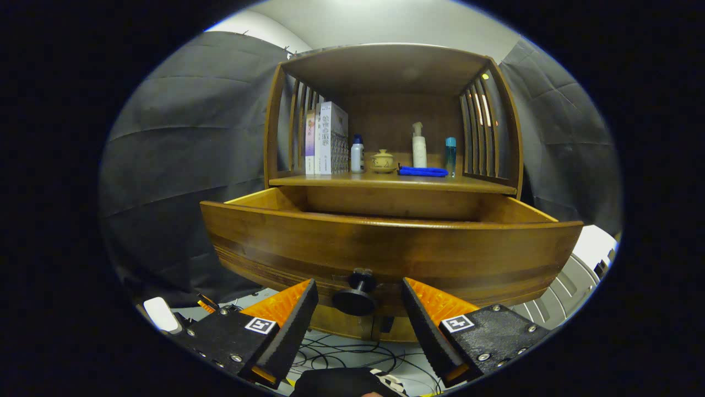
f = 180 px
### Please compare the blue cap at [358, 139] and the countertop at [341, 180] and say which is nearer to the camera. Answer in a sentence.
Comparing the blue cap at [358, 139] with the countertop at [341, 180], the nearer to the camera is the countertop.

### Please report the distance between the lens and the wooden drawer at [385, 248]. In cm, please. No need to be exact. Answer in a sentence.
The wooden drawer at [385, 248] is at a depth of 15cm.

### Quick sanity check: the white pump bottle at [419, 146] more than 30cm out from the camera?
Yep

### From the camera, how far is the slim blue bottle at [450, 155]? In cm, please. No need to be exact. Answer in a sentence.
The range from the camera to the slim blue bottle at [450, 155] is 49cm.

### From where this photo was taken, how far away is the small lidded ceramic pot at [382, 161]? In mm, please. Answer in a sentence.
From where the picture was taken, the small lidded ceramic pot at [382, 161] is about 519mm away.

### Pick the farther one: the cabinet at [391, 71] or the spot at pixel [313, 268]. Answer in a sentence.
Of the pair the cabinet at [391, 71] and the spot at pixel [313, 268], the one farther out is the cabinet at [391, 71].

